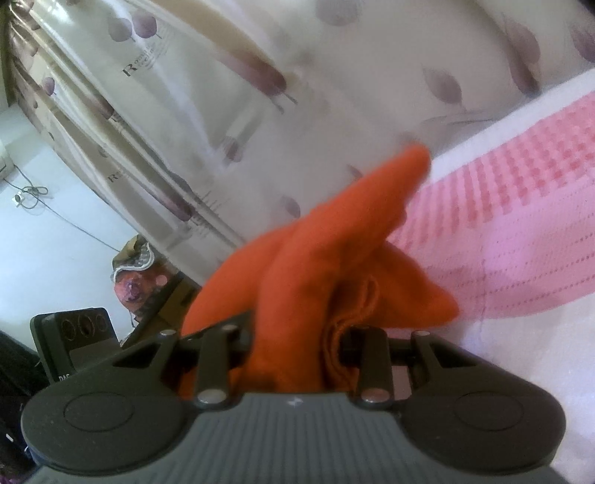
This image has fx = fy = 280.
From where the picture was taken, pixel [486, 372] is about 6.1 centimeters away.
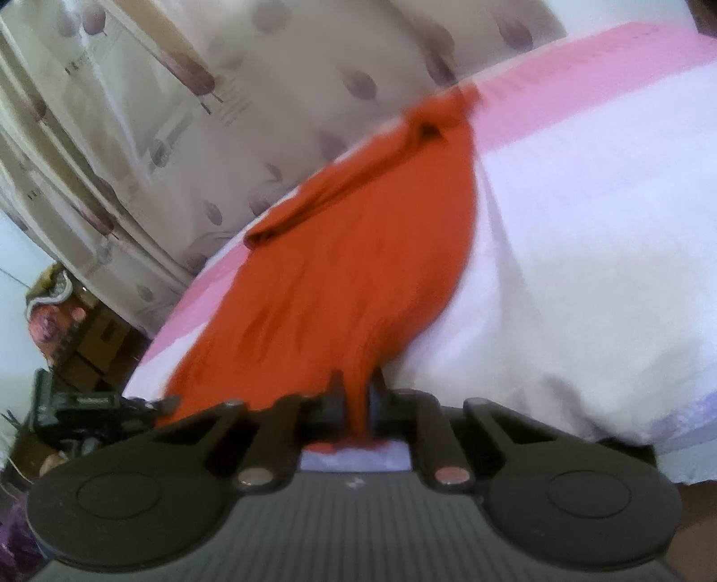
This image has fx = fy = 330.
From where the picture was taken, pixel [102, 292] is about 98.9 centimeters away.
